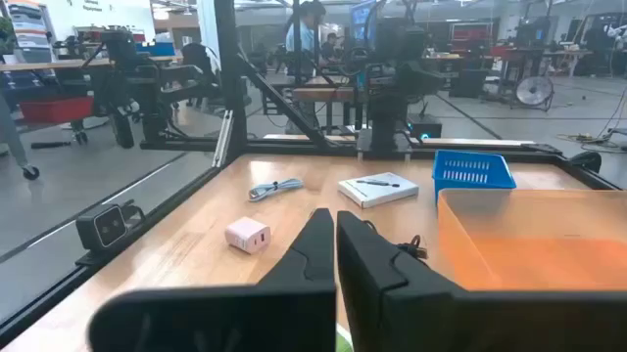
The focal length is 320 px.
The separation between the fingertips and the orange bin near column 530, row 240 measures 0.42 m.
